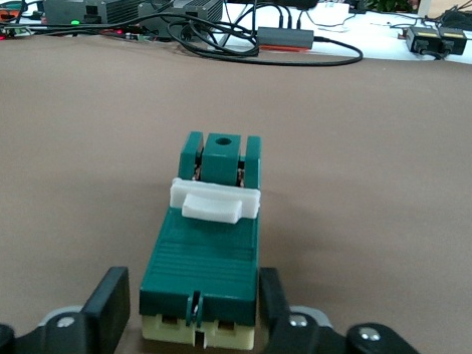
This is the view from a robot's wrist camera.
the load switch depth (meters): 0.162
the white handle near (217,201)–the load switch near (208,244) distance (meters): 0.018
object width the load switch (meters): 0.043
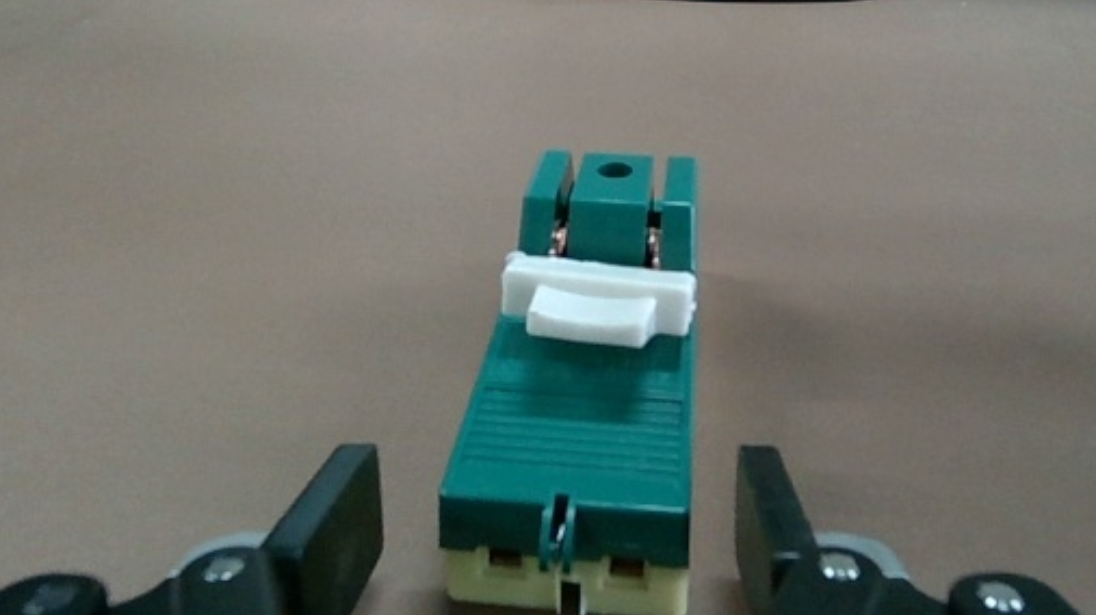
the load switch depth (meters): 0.161
